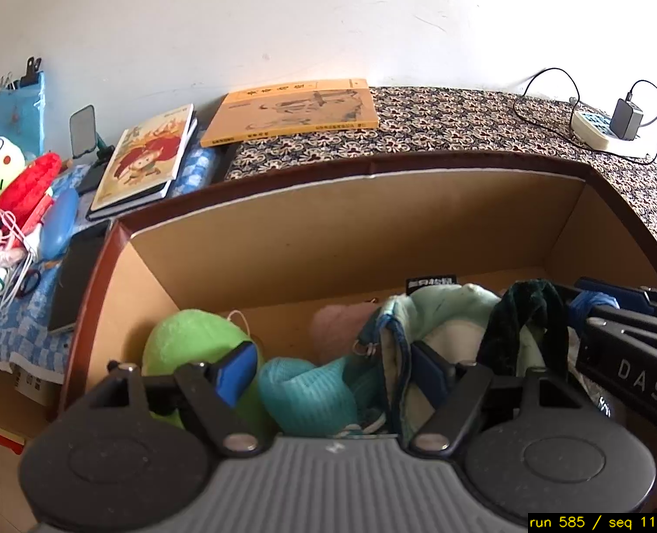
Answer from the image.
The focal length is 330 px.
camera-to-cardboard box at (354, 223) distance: 20.5 centimeters
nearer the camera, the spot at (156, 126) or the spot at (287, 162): The spot at (287, 162)
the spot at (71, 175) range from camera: 48.9 centimeters
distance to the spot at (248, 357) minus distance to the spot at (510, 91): -38.4 centimeters
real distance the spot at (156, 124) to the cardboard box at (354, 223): 45.2 centimeters
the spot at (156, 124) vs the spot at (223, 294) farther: The spot at (156, 124)
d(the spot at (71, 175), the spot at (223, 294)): 55.5 centimeters
